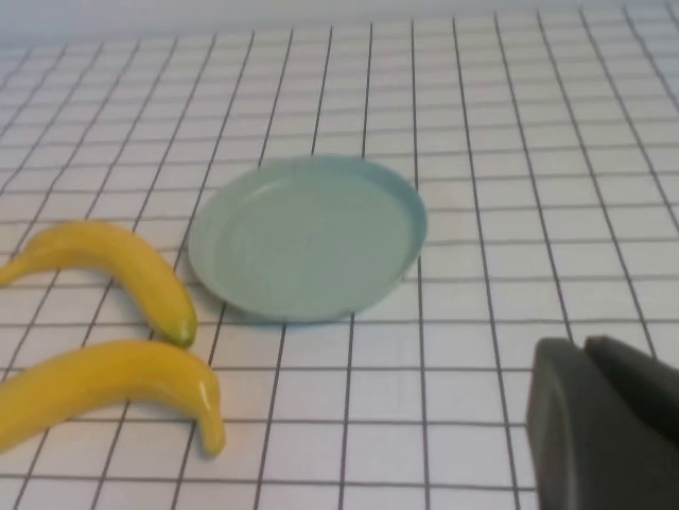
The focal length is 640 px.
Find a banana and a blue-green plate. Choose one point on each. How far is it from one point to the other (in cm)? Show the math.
Banana: pixel (96, 244), depth ~ 47.9 cm
Blue-green plate: pixel (308, 239), depth ~ 49.4 cm
Offset in the image plane ~ 15.6 cm
Depth offset = 49.4 - 47.9 = 1.5 cm
Total distance = sqrt(offset in the image plane**2 + depth offset**2) = sqrt(15.6**2 + 1.5**2) = 15.7 cm
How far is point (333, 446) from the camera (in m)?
0.377
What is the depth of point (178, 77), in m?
0.701
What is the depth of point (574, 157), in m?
0.531
